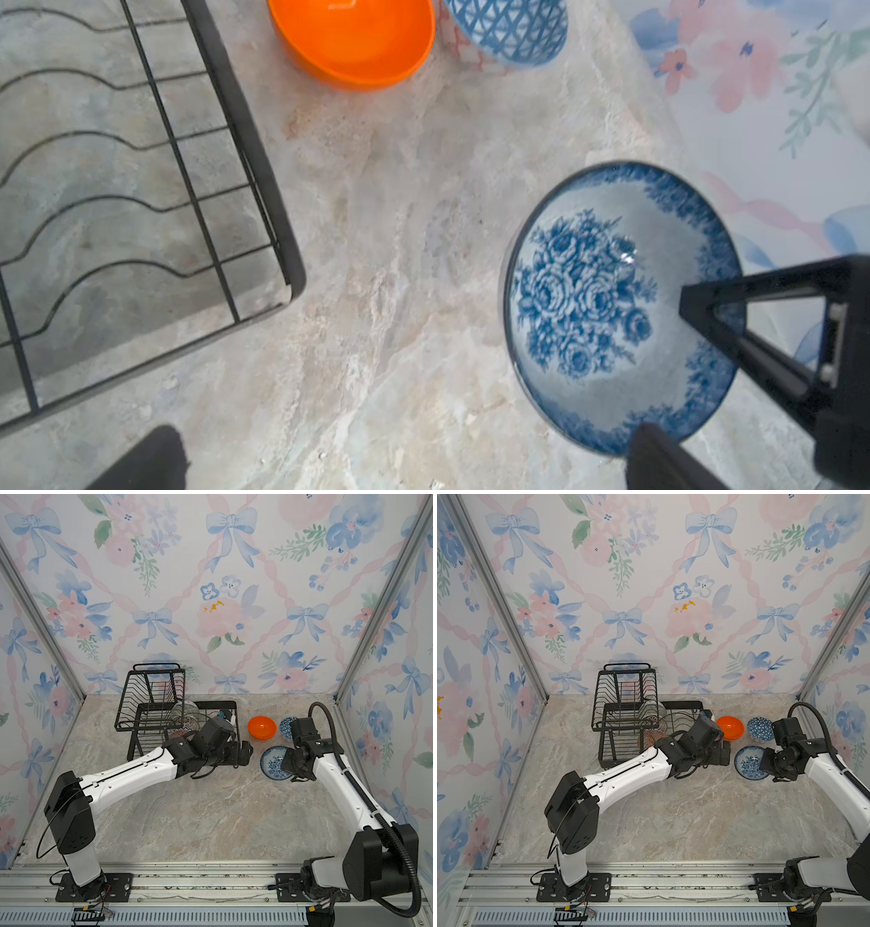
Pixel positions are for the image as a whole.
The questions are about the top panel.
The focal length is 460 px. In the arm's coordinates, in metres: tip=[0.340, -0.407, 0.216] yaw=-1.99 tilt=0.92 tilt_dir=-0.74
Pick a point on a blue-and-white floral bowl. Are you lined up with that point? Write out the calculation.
Blue-and-white floral bowl: pixel (598, 305)
Where the gripper would land, going straight down: (272, 413)
Offset right in the image ≈ 0.149 m
Offset up in the image ≈ 0.048 m
Image right, in the arm's axes = (cos(yaw), sin(yaw)) = (cos(-1.99), sin(-1.99)) = (-0.407, -0.913)
Image up, in the arm's axes = (-sin(yaw), cos(yaw)) = (0.913, -0.407)
Move = offset right * image right + offset up * image up = 0.149 * (-0.407, -0.913) + 0.048 * (0.913, -0.407) = (-0.017, -0.156) m
Goal = tip + move = (0.340, -0.407) + (-0.017, -0.156) = (0.323, -0.563) m
Length of the move = sqrt((-0.017)^2 + (-0.156)^2) = 0.157 m
Lined up (within 0.02 m)? 0.157 >= 0.02, so no
